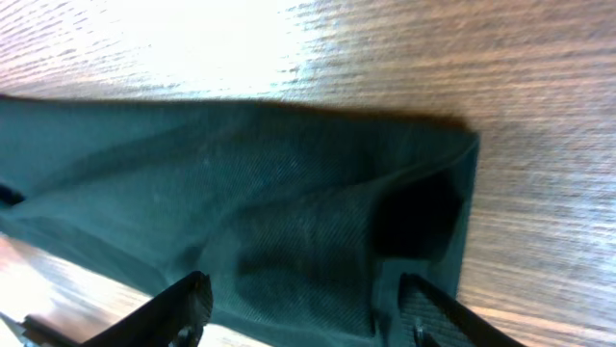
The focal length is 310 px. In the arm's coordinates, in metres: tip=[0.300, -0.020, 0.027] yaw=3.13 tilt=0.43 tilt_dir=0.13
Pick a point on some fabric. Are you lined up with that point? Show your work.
Fabric: at (300, 201)
Where the gripper would land: (315, 268)
Gap right in the image ≈ -0.012 m
Gap up in the image ≈ 0.014 m
Image right, in the arm's axes = (cos(yaw), sin(yaw)) = (cos(3.13), sin(3.13)) = (-1.000, 0.012)
Image up, in the arm's axes = (-sin(yaw), cos(yaw)) = (-0.012, -1.000)
Move = gap right · image right + gap up · image up = -0.012 · (-1.000, 0.012) + 0.014 · (-0.012, -1.000) = (0.012, -0.014) m
Target = tip + move = (0.300, -0.020) + (0.012, -0.014) = (0.312, -0.034) m
Distance to move = √(0.012² + (-0.014)²) = 0.018 m
Lined up (within 0.02 m)? 0.018 < 0.02, so yes
